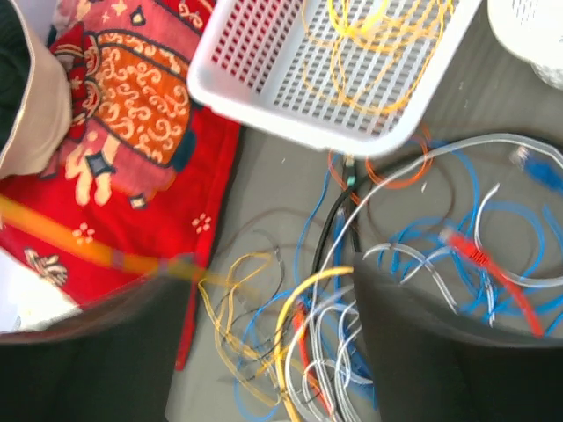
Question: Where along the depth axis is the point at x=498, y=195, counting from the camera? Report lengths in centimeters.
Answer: Close to 30.4 cm.

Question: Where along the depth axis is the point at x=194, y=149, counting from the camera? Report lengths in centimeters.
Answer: I'd say 40.7 cm.

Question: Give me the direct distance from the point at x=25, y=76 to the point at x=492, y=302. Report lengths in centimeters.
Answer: Straight line: 50.3 cm.

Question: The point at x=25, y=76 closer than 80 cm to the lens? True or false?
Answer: True

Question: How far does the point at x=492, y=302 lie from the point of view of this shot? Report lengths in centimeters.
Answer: 29.0 cm or so.

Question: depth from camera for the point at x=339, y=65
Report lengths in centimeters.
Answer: Roughly 40.2 cm.

